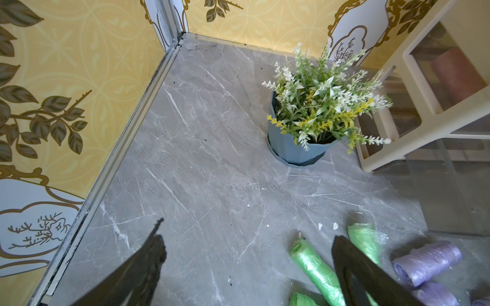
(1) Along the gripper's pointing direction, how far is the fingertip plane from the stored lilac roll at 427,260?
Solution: Roughly 4.3 inches.
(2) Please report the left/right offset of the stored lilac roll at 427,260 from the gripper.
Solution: Right 11.6 inches.
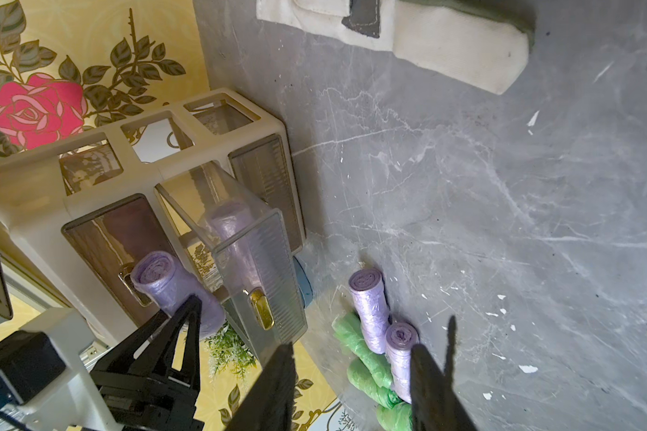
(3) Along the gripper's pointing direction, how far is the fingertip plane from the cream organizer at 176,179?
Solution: Roughly 8.9 inches.
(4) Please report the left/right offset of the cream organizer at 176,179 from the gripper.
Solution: Left 7.0 inches.
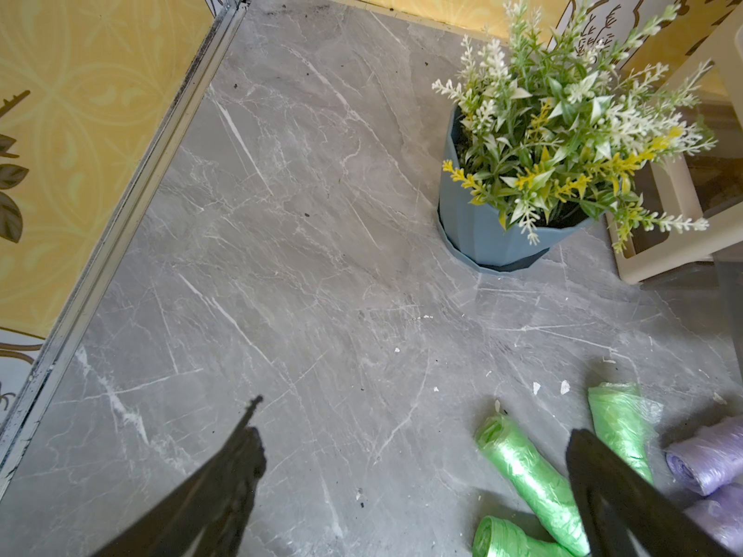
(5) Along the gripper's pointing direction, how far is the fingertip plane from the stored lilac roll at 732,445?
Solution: Roughly 4.6 inches.
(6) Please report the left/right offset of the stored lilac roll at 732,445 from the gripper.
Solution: Right 11.1 inches.
